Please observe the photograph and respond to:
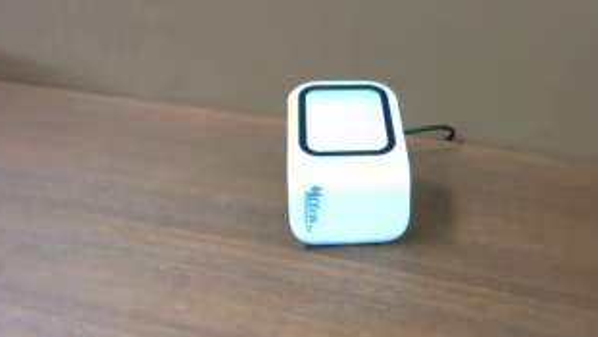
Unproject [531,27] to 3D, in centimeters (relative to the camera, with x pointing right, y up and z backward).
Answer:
(21.2, 12.8, -54.2)

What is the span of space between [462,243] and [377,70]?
0.763ft

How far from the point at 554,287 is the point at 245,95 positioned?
1.345ft

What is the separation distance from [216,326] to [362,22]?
34.1cm

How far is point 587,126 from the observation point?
560mm

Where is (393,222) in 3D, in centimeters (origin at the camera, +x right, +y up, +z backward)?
(7.0, -3.9, -45.5)

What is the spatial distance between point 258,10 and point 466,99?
0.230 metres

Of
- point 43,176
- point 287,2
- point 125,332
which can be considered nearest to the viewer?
point 125,332

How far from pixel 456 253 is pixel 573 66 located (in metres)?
0.228

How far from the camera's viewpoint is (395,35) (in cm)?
60.0

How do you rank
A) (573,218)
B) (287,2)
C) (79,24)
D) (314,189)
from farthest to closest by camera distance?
(79,24) → (287,2) → (573,218) → (314,189)

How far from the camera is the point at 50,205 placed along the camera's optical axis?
1.769 feet

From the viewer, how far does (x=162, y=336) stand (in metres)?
0.389

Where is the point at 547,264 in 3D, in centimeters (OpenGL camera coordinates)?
(17.8, -6.9, -42.6)

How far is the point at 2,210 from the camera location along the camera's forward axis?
53.6cm

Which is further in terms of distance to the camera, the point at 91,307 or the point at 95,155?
the point at 95,155

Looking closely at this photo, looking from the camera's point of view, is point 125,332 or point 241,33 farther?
point 241,33

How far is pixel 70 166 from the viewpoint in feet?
1.986

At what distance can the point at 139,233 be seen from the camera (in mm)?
495

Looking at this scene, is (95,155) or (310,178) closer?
(310,178)

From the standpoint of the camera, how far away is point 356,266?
0.439 metres

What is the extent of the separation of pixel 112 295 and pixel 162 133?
26.3cm

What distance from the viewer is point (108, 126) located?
27.10 inches
